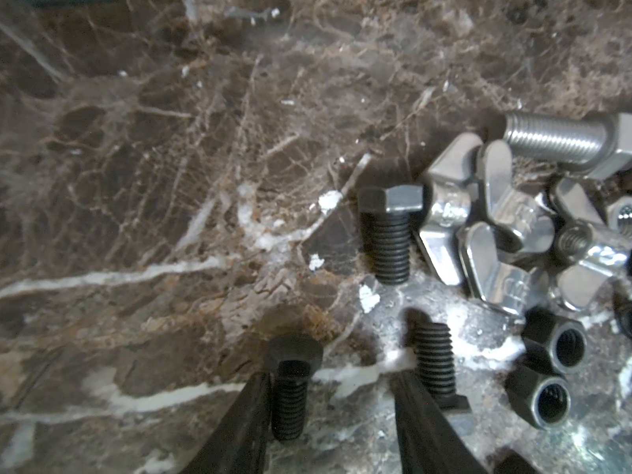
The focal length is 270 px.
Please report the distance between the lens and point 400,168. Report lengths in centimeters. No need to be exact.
11 cm or so.
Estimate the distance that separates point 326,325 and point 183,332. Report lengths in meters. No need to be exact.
It's about 0.05 m.
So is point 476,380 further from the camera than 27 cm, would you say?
no
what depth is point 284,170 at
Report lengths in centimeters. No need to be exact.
Estimated at 10 cm.
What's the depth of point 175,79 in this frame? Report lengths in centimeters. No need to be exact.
10 cm from the camera.
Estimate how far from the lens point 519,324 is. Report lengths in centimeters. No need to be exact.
11 cm or so.
